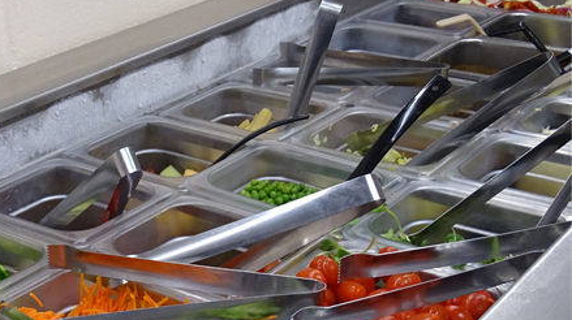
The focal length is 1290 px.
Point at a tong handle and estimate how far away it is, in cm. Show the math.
Position in the image: (401, 124)
Edge pixels: (352, 178), (443, 77)
Size in pixels = √((443 − 352)² + (178 − 77)²) = 136 px
Physical size ≈ 14.6 cm
Depth = focal length × physical size ÷ size in pixels = 1290 × 14.6 ÷ 136 = 138.5 cm
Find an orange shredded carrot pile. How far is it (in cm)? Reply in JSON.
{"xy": [112, 305], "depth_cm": 117.1}
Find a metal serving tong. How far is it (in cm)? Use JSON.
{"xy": [411, 295], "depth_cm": 106.9}
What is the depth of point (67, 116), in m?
1.493
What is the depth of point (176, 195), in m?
1.393
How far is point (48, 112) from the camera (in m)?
1.466
